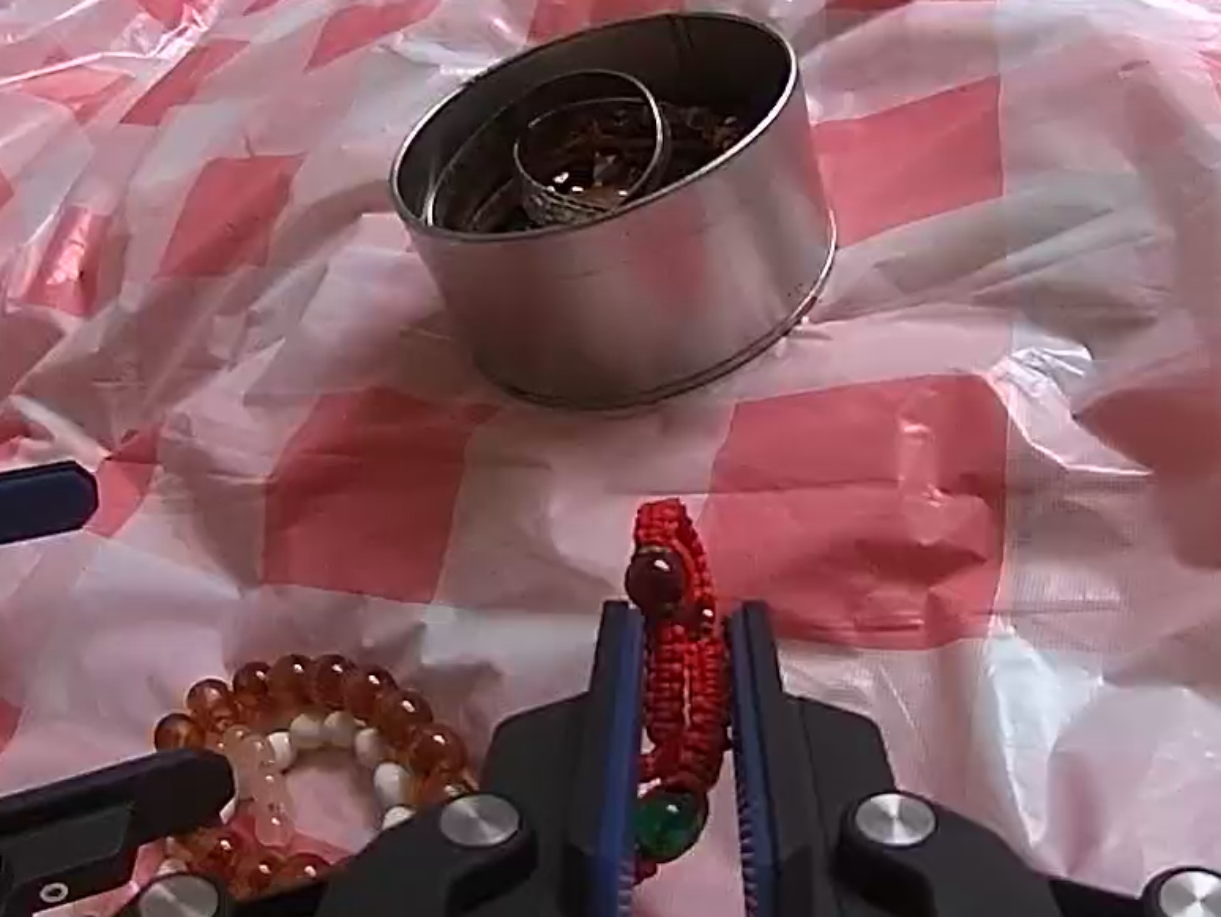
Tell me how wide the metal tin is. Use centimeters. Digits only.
8.8
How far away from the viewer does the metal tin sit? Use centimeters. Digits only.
19.8
